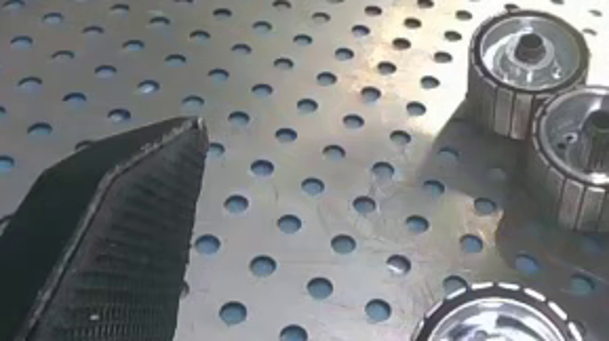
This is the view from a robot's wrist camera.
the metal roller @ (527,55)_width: 3.8 cm
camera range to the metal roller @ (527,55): 24.3 cm
